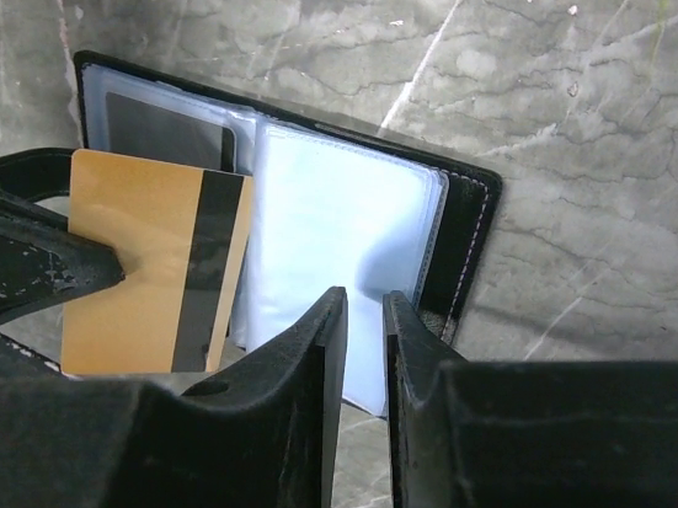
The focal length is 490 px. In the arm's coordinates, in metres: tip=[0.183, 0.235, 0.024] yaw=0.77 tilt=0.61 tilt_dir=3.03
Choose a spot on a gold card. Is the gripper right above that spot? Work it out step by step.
Gold card: at (153, 256)
Going straight down, the gripper lands at: (384, 282)
Offset right in the picture ≈ -0.072 m
Offset up in the picture ≈ 0.006 m
Picture right, in the arm's axes = (cos(yaw), sin(yaw)) = (cos(0.77), sin(0.77)) = (0.718, 0.696)
Picture up, in the arm's axes = (-sin(yaw), cos(yaw)) = (-0.696, 0.718)
Move = offset right × picture right + offset up × picture up = -0.072 × (0.718, 0.696) + 0.006 × (-0.696, 0.718) = (-0.056, -0.046) m
Goal = tip + move = (0.183, 0.235) + (-0.056, -0.046) = (0.127, 0.189) m
Length of the move = √((-0.056)² + (-0.046)²) = 0.072 m
Lined up (within 0.02 m)? 0.072 ≥ 0.02, so no
